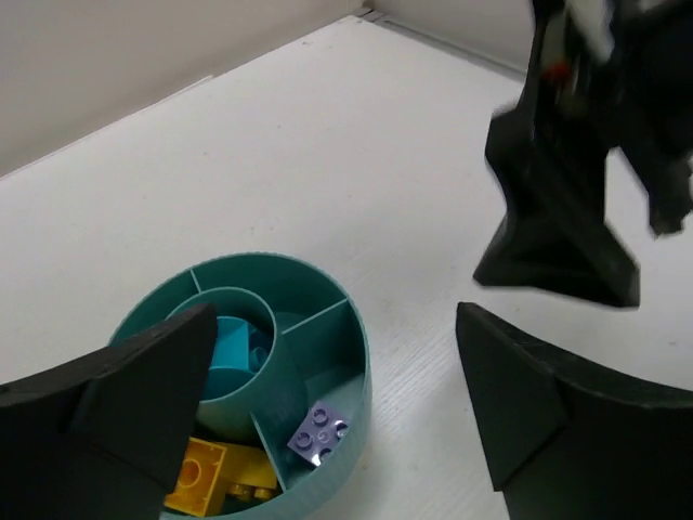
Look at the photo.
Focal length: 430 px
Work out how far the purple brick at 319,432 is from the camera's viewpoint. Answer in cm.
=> It's 24.2 cm away.
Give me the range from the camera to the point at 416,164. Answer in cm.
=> Maybe 45.0 cm.
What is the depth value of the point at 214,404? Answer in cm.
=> Somewhere near 19.2 cm.
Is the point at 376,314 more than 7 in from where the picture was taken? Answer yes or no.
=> Yes
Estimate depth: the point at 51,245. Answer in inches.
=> Estimated at 16.7 in.
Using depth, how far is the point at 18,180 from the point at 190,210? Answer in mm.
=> Estimated: 238 mm.
